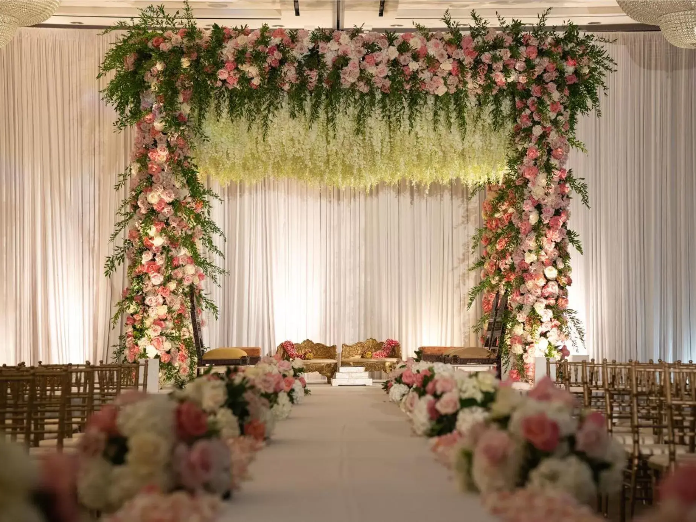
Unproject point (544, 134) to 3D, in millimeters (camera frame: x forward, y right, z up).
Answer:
(9932, 2135, 1371)

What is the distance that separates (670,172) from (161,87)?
7.16m

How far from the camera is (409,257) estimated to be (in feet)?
44.5

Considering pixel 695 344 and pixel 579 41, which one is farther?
pixel 695 344

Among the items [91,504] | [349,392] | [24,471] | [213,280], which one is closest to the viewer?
[24,471]

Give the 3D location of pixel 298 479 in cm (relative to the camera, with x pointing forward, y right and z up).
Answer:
(334, -18, -80)

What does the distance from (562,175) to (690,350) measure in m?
4.20

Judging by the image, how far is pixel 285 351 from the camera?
12771 millimetres

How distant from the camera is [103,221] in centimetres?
1281

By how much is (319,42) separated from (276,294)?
474 cm

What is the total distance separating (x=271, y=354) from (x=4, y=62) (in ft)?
17.8

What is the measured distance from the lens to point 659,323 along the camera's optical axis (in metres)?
12.7

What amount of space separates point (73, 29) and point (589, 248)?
7.80 meters

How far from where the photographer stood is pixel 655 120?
42.0 ft

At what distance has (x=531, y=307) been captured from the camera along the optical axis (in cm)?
1005

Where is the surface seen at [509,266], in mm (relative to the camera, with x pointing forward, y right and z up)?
(10467, 1851, -63)

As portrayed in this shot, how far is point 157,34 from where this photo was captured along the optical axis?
980cm

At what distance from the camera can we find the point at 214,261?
13459mm

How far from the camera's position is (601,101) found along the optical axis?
12.9m

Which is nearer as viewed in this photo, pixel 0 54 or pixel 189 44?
pixel 189 44

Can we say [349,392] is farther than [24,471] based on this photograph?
Yes

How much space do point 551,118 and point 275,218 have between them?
16.3ft

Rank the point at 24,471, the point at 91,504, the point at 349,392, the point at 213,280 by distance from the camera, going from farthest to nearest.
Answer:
1. the point at 213,280
2. the point at 349,392
3. the point at 91,504
4. the point at 24,471
